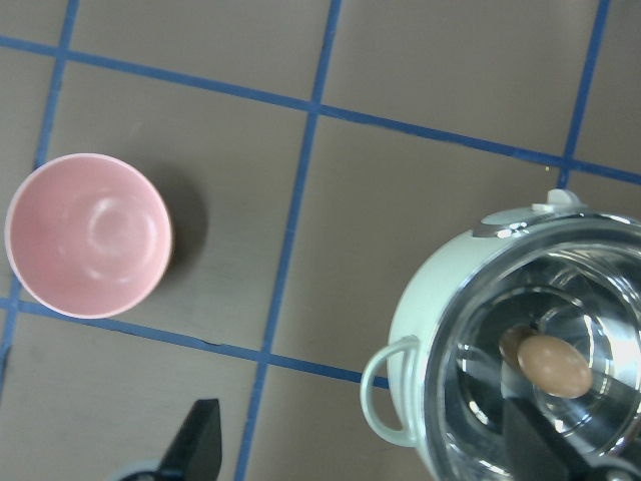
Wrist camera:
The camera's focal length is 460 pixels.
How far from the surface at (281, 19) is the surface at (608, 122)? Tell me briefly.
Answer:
approx 32 centimeters
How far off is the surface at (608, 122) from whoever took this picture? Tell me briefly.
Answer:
Approximately 44 centimeters.
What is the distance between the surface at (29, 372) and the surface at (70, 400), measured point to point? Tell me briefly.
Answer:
About 5 centimeters.
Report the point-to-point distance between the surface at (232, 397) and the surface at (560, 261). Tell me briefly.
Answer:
Looks like 31 centimeters.
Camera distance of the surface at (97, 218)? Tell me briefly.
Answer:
Roughly 42 centimeters from the viewpoint.
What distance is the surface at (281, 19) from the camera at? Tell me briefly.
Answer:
Close to 43 centimeters.
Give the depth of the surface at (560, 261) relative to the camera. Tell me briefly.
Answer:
Maybe 37 centimeters.
